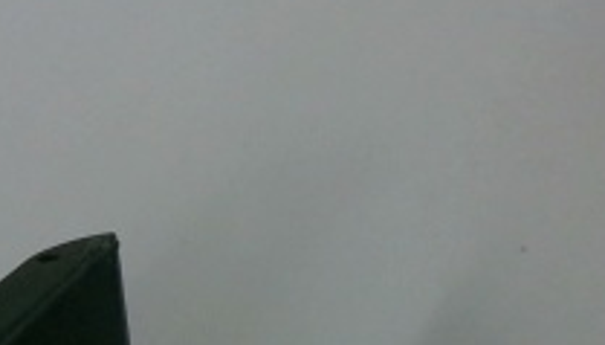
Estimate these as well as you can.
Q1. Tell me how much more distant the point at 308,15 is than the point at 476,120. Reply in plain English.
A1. Roughly 4.8 cm.

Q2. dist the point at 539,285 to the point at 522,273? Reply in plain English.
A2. Estimated: 0.6 cm.

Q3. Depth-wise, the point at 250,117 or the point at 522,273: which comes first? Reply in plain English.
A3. The closer one is the point at 522,273.

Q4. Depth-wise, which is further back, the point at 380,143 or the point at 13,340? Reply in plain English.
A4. The point at 380,143 is the farther one.

